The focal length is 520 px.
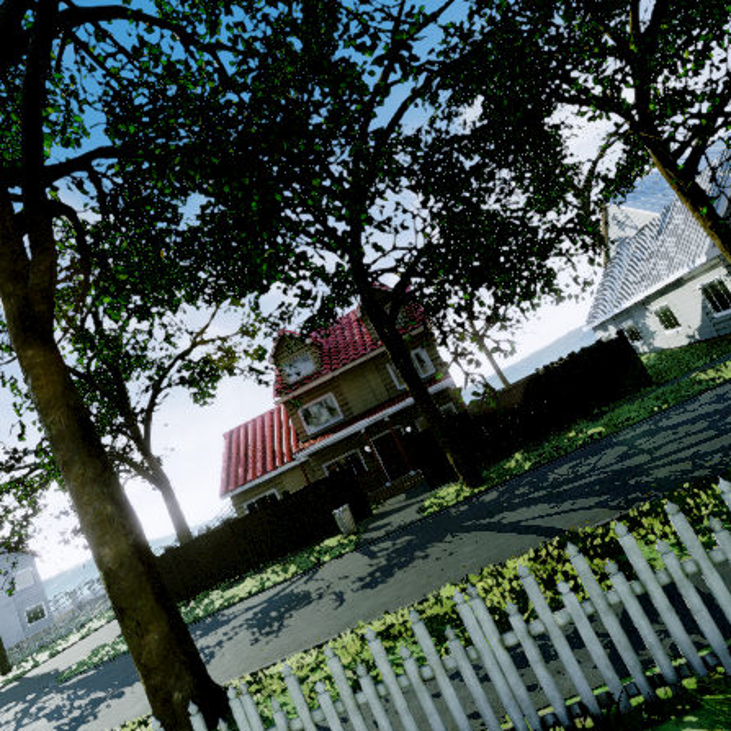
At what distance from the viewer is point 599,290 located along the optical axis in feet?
116

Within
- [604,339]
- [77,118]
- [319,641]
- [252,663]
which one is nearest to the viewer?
[319,641]

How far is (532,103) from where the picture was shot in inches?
720

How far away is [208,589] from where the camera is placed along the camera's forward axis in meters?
21.2

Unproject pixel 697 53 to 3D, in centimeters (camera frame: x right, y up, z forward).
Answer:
(701, 664, 1127)

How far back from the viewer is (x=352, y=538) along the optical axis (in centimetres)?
1699

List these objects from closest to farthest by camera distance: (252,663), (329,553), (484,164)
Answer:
(252,663), (329,553), (484,164)

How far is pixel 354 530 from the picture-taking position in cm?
1787

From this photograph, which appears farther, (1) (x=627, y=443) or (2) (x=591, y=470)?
(1) (x=627, y=443)

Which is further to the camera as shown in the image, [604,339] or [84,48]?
[604,339]

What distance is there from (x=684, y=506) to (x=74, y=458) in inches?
332

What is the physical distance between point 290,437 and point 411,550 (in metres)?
16.5

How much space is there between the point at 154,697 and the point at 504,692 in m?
5.39

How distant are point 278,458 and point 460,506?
14.0 meters

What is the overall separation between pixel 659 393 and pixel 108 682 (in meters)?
17.4

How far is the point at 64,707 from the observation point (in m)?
12.9

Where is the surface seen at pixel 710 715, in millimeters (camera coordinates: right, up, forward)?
(2091, -2130, 3379)

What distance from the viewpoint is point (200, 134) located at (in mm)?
9578

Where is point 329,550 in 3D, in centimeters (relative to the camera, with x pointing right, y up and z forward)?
(-117, -571, 1638)

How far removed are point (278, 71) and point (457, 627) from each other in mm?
8408

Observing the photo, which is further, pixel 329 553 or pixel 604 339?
pixel 604 339

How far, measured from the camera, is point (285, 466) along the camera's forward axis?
1041 inches

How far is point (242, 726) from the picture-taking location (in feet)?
13.8
